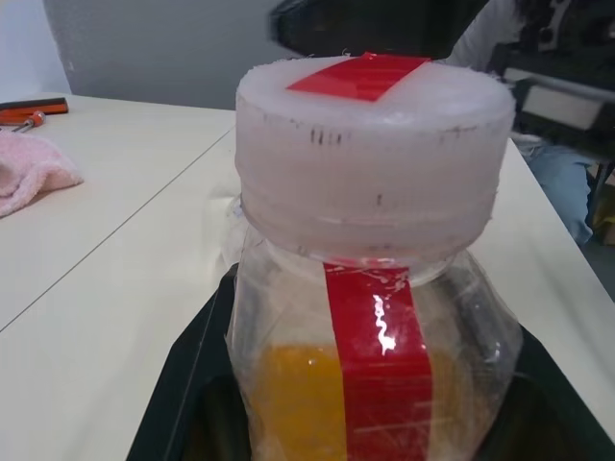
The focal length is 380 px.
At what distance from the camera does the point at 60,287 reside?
10.60 inches

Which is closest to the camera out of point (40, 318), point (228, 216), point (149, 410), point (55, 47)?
point (149, 410)

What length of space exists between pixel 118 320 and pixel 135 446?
0.711 feet

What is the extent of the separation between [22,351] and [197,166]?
0.905ft

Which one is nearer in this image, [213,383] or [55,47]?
[213,383]

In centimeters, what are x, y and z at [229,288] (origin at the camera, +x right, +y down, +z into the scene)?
(-1.5, 1.1, 7.3)

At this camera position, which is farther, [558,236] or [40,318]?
[558,236]

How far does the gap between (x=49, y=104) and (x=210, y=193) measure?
40.3 cm

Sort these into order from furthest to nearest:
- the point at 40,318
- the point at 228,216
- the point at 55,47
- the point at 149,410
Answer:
the point at 55,47
the point at 228,216
the point at 40,318
the point at 149,410

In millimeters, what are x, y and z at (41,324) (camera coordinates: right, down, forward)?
(-171, 58, 240)

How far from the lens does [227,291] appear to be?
7.3 centimetres

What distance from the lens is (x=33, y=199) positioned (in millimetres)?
376

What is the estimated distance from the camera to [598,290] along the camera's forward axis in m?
0.294

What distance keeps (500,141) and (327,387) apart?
4.9 cm

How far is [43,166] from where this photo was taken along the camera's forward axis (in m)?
0.370

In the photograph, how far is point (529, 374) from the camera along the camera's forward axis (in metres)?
0.063

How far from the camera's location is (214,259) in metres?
0.300

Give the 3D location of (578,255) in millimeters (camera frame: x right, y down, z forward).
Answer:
(239, 19, 329)

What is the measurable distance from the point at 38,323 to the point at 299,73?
0.852ft

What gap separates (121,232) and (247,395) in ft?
1.017

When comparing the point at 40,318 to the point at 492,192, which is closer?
the point at 492,192

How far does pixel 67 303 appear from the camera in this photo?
0.256 metres

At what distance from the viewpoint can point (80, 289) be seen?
10.56 inches
